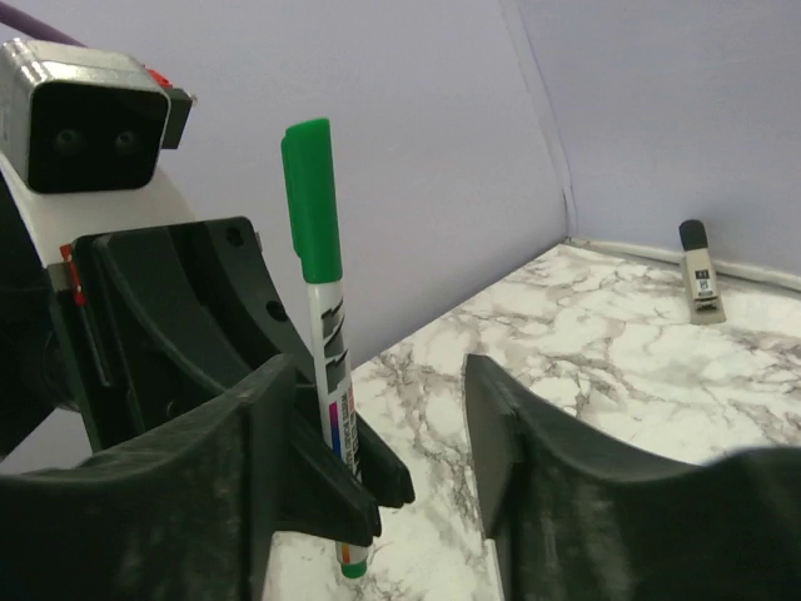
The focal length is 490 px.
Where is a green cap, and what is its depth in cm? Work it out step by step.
Position in the image: (307, 140)
Edges: (304, 123), (318, 284)
Apparent span = sqrt((318 - 304)^2 + (284 - 123)^2) = 162 px
Actual span: about 4.1 cm
Depth = focal length * actual span / apparent span = 490 * 4.1 / 162 = 12.4 cm
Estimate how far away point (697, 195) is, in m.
0.602
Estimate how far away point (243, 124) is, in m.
0.600
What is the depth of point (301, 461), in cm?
14.3
